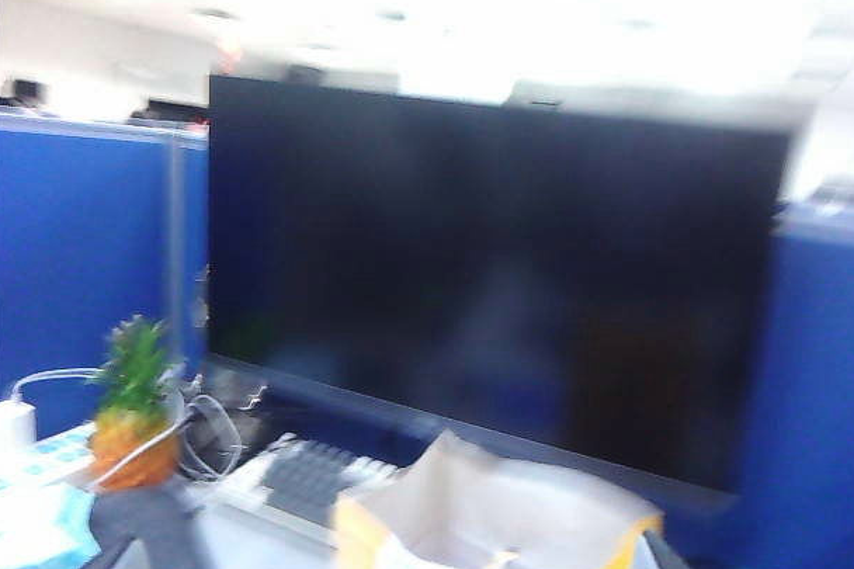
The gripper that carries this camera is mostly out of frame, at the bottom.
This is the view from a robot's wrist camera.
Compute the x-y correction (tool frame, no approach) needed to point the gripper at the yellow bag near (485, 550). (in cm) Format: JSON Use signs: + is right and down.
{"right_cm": 3, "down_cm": 28}

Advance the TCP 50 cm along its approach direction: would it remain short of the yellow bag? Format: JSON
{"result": false}

